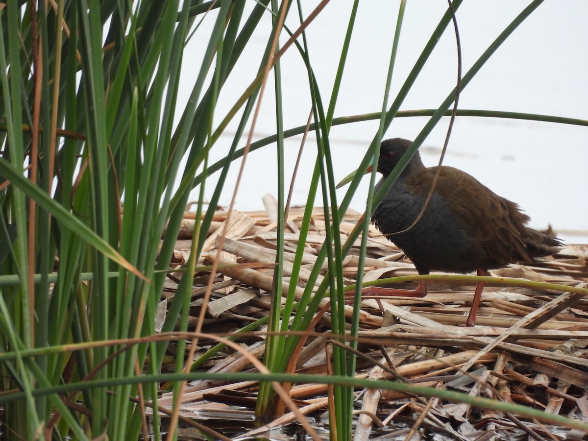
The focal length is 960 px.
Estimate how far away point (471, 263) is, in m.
1.288
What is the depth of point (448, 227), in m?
1.258
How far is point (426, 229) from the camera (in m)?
1.258
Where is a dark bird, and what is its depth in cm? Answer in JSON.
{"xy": [451, 224], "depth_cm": 125.7}
